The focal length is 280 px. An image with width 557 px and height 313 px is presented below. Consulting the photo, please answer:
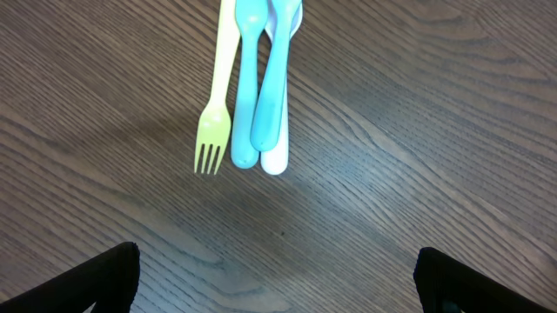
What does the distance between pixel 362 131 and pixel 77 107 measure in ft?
0.764

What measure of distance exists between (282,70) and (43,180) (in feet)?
0.686

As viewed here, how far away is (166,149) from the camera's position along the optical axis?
22.8 cm

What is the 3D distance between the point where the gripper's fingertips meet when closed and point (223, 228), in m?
0.143

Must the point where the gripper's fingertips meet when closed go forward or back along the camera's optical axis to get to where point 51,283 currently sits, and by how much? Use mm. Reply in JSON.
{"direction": "back", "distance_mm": 31}

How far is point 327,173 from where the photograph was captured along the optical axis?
233 mm

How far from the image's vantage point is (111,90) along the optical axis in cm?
22.8

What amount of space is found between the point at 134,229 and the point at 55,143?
9.5 cm

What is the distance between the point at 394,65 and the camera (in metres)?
0.237

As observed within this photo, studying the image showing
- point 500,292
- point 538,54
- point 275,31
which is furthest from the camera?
point 538,54

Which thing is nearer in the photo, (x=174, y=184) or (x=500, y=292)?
(x=500, y=292)

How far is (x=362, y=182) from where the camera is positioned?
0.767 feet

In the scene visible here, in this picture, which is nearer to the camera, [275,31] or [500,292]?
[500,292]

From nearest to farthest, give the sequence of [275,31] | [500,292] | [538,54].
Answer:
1. [500,292]
2. [275,31]
3. [538,54]

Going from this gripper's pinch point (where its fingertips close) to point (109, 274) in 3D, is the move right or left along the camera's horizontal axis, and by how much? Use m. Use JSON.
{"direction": "left", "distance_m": 0.047}

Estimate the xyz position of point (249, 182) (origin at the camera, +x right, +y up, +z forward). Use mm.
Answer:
(-25, -20, 231)

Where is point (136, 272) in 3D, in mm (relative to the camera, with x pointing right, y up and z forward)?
(-48, -38, 94)

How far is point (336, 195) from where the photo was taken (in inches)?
9.17

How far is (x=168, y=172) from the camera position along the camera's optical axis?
0.228 meters

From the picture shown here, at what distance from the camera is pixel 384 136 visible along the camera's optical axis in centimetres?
23.6

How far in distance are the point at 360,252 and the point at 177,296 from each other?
0.503ft

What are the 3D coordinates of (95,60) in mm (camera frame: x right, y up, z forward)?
(-150, 79, 228)

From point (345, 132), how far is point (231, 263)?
0.142 meters

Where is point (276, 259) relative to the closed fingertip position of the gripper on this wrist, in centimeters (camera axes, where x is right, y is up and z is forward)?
(-0.2, -4.9, 13.5)

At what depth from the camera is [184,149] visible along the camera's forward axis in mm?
229

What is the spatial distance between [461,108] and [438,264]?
0.204 meters
